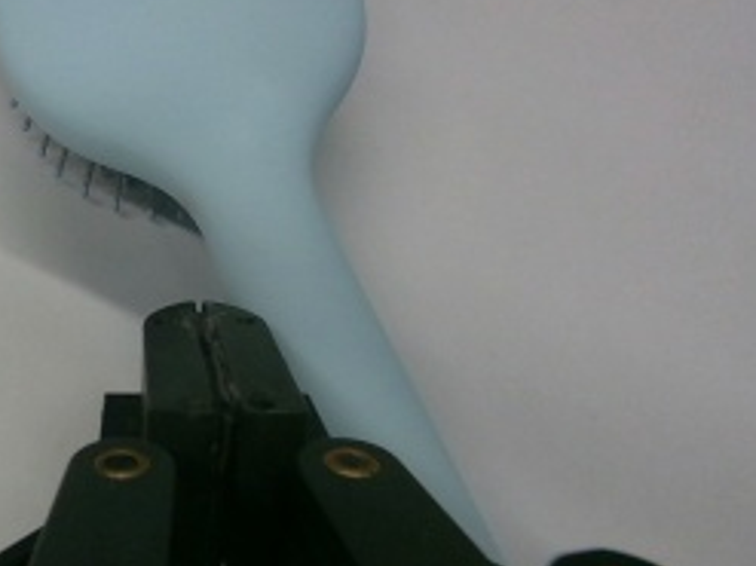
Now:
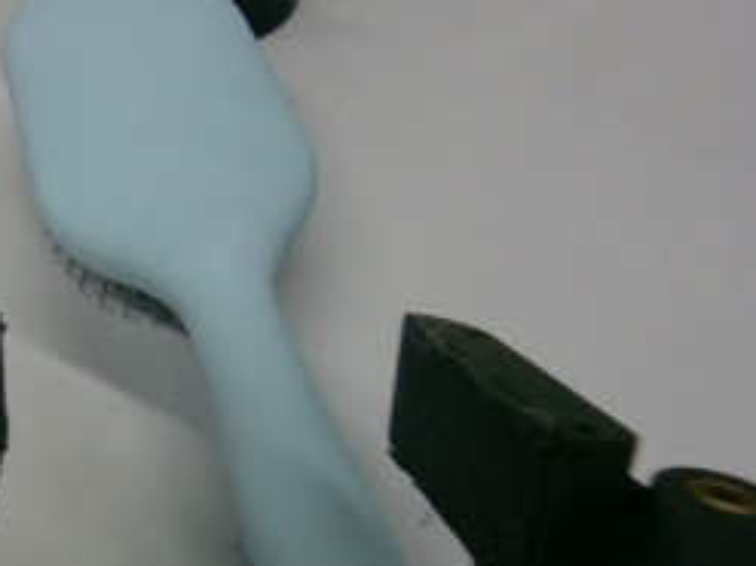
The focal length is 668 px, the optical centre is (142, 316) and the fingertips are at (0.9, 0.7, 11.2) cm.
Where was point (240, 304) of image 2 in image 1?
[267, 196]
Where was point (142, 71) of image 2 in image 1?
out of view
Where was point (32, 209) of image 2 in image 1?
out of view
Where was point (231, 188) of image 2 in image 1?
[254, 41]
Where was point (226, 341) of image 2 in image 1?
[249, 241]
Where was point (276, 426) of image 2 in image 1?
[312, 344]
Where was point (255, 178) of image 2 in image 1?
[286, 29]
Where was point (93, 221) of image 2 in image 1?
[72, 86]
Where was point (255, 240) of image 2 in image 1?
[285, 115]
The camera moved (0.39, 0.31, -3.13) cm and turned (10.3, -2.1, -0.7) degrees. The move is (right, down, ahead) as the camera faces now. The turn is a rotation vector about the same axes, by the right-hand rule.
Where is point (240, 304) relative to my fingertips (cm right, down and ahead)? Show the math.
Same point in image 1: (267, 196)
Lens distortion: small
Without the rotation = (267, 196) rotated by (-10.3, 2.1, 0.7) degrees = (291, 319)
Disparity in x = 291 − 240 = 51 px
Pixels from centre = 291 − 142 = 149 px
Depth = (focal length × move right − pixels from centre × move ahead) ÷ disparity = (668 × 0.39 − 149 × (-3.13)) ÷ 51 = (260.52 − (-466.37)) ÷ 51 = 726.89 ÷ 51 = 14.3 cm
Right of the camera = (x − centre x) × depth ÷ focal length = (240 − 142) × 14.3 ÷ 668 = 2.1 cm
Down from the camera = (y − centre y) × depth ÷ focal length = (304 − 316) × 14.3 ÷ 668 = -0.3 cm
From the fingertips = (right, down, depth) − fingertips = (2.1, -0.3, 14.3) − (0.9, 0.7, 11.2) = (1.2, -1.0, 3.1) cm
Between the fingers? no
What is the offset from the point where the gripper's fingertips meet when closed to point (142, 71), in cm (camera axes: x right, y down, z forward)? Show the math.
Same point in image 1: out of view, so can't triangulate
Estimated depth ≈ 17.2 cm
Right of the camera = (x − centre x) × depth ÷ focal length = (142 − 142) × 17.2 ÷ 668 = 0.0 cm
Down from the camera = (y − centre y) × depth ÷ focal length = (71 − 316) × 17.2 ÷ 668 = -6.3 cm
From the fingertips = (right, down, depth) − fingertips = (0.0, -6.3, 17.2) − (0.9, 0.7, 11.2) = (-0.9, -7.0, 6.0) cm
Between the fingers? no
